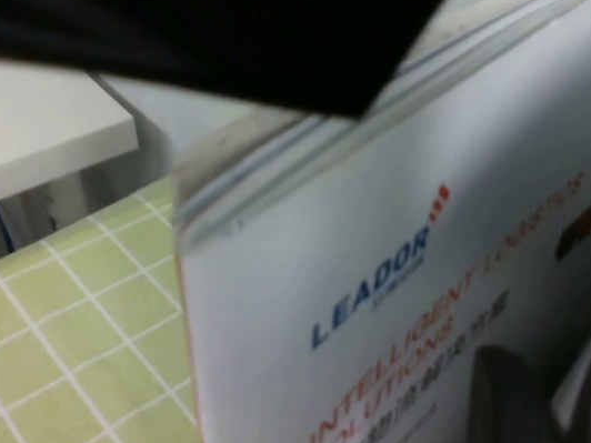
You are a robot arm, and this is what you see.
1. camera to the surface at <33, 396> distance pls
1: 14in
2: 26in
3: 8in
4: 49in
1
2. camera to the surface at <50, 319> distance pls
1: 16in
2: 31in
3: 8in
4: 62in
1
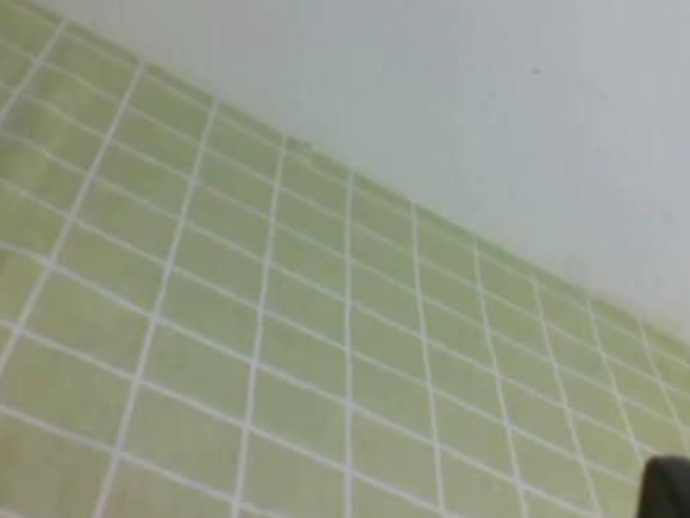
3. camera to the surface at <487, 462> distance pls
1: 16in
2: 9in
3: 29in
1
4. camera to the surface at <270, 131> distance pls
1: 20in
2: 75in
3: 39in
1
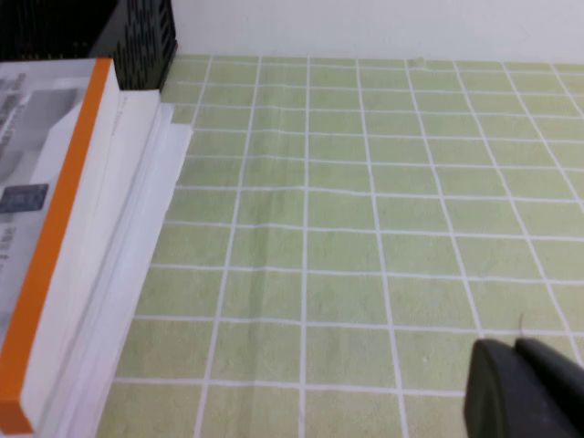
5. camera to the surface at <283, 292> distance pls
1: 11in
2: 17in
3: 38in
4: 25in
1
6. camera to the surface at <350, 149> distance pls
1: 15in
2: 26in
1
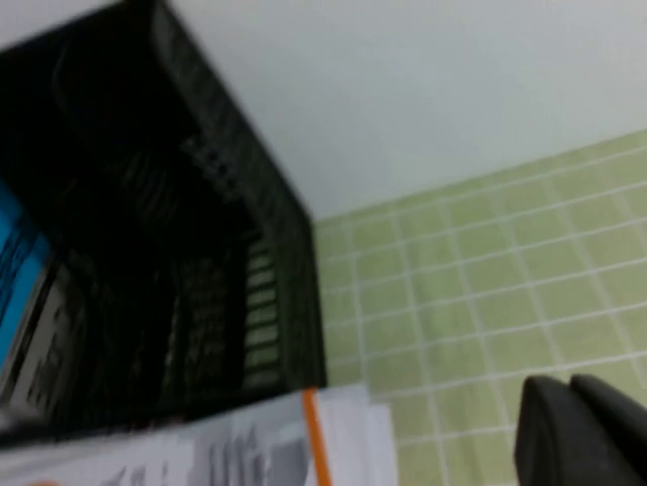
7. camera to the surface at <495, 272> distance pls
1: 19in
2: 133in
3: 36in
4: 69in
1
8. camera to the surface at <620, 253> distance pls
1: 12in
2: 18in
3: 28in
4: 42in
2
